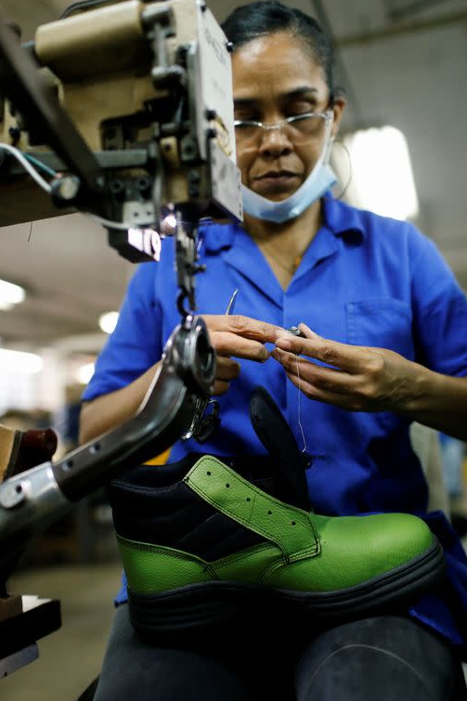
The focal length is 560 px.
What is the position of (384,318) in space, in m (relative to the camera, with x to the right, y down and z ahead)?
(0.26, -0.06, 0.96)

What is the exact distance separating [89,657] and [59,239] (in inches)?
72.6

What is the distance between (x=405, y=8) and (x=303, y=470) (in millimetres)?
2910

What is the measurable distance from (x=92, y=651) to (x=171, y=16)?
8.91ft

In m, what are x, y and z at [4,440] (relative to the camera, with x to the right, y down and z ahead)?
(-0.28, 0.11, 0.67)

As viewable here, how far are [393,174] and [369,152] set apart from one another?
0.75ft

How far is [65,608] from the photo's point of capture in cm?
337

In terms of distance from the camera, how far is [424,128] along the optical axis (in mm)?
4043

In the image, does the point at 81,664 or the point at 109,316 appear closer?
the point at 81,664

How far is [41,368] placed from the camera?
376 inches

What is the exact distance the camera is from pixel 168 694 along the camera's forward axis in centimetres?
69

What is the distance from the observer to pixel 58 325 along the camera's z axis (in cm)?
844

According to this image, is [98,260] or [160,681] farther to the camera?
[98,260]

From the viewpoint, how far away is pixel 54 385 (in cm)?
968

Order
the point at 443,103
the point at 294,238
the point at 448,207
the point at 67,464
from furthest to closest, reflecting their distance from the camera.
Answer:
1. the point at 448,207
2. the point at 443,103
3. the point at 294,238
4. the point at 67,464

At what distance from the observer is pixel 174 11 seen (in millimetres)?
610

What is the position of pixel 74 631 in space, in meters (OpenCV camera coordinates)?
(-0.82, 1.45, 2.88)

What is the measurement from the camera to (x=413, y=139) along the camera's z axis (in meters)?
4.22

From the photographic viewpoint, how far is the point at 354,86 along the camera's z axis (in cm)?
348

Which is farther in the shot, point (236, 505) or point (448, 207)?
point (448, 207)

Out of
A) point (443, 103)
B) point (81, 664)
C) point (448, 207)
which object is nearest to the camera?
point (81, 664)

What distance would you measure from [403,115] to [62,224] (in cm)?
340

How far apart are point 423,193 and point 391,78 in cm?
207
